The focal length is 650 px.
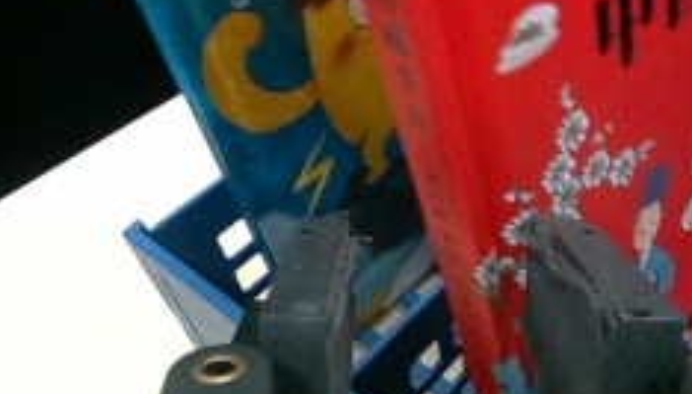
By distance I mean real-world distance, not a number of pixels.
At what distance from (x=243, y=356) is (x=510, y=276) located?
42mm

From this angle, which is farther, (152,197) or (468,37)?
(152,197)

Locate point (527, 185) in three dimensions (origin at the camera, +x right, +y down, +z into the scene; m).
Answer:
(0.025, -0.002, 0.088)

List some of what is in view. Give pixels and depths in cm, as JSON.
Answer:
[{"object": "blue book", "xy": [261, 1], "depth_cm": 17.0}]

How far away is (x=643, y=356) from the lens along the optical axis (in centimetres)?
6.8

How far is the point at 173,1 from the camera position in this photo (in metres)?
0.157

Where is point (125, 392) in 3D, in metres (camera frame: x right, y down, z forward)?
(-0.089, 0.079, 0.262)

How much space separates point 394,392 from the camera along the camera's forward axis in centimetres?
16.5

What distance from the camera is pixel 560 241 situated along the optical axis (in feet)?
0.277

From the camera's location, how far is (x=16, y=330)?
11.80 inches

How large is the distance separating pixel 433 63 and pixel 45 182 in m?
0.356

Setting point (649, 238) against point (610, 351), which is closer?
point (610, 351)

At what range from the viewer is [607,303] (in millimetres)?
71

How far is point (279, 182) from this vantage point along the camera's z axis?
19.7 cm

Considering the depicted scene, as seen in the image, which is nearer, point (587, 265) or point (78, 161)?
point (587, 265)

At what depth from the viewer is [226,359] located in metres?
0.068

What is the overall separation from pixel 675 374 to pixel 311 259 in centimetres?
4.6

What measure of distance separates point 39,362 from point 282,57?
189 mm
